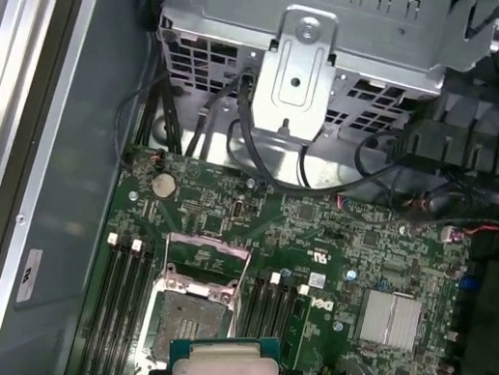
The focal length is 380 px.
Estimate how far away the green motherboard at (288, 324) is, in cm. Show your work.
Real size: about 29.9 cm
Endpoints: (91, 275), (439, 362)
Size in pixels = sqrt((439 - 91)^2 + (362 - 275)^2) = 359 px
Distance from the camera = focal length * real size / size in pixels = 380 * 29.9 / 359 = 31.6 cm
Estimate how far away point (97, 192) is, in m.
0.29
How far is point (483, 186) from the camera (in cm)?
26.2
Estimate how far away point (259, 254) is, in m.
0.32
